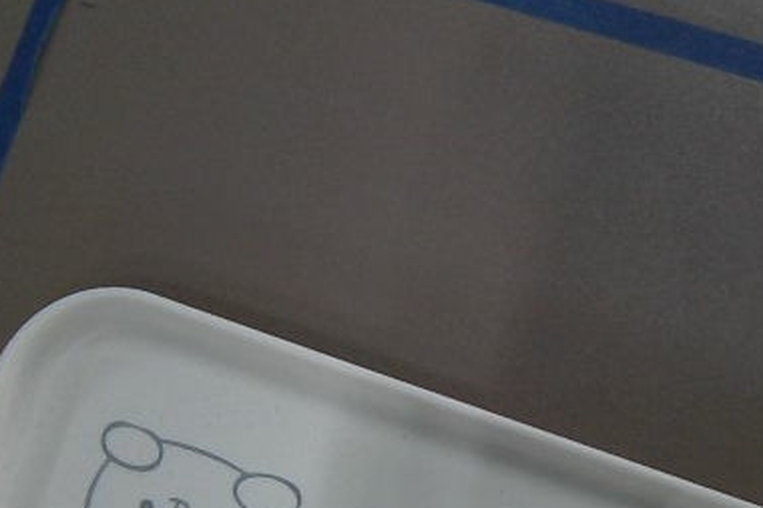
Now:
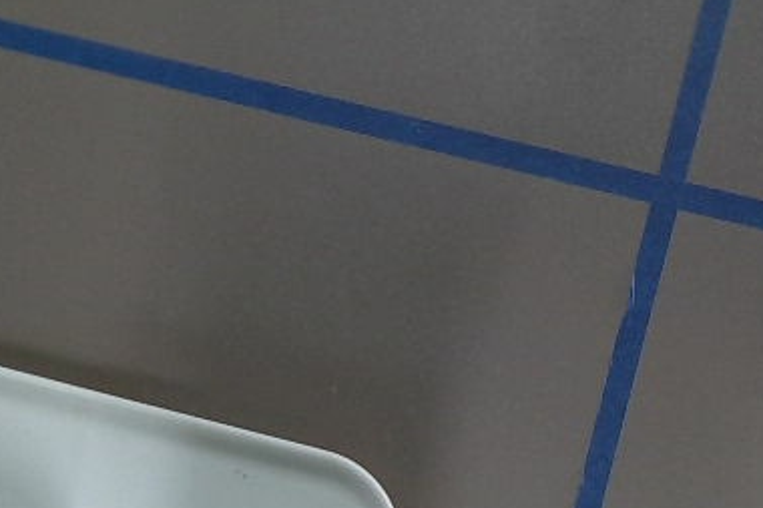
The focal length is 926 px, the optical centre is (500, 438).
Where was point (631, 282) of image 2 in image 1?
out of view
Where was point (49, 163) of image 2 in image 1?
[633, 179]
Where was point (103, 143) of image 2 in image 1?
[709, 158]
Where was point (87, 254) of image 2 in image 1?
[673, 299]
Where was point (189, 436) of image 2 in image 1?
out of view
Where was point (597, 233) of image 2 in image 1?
out of view
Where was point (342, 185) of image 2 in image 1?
out of view
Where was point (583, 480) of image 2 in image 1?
out of view
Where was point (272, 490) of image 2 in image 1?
out of view
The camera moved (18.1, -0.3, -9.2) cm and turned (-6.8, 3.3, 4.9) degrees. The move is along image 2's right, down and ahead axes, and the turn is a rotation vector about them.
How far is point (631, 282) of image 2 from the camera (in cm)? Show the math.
In image 1: out of view, so can't triangulate
Depth: about 33.9 cm
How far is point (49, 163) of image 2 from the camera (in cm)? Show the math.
In image 1: (633, 179)
Lens distortion: small
Corrected for the turn = (633, 179) rotated by (6.8, -3.3, -4.9) degrees = (555, 49)
Shift in x = 555 - 49 = 506 px
Pixels from centre = 555 - 500 = 55 px
Depth = (focal length * move right - pixels from centre * move ahead) / shift = (926 * 18.1 - 55 * (-9.2)) / 506 = (16760.6 - (-506)) / 506 = 17266.6 / 506 = 34.1 cm
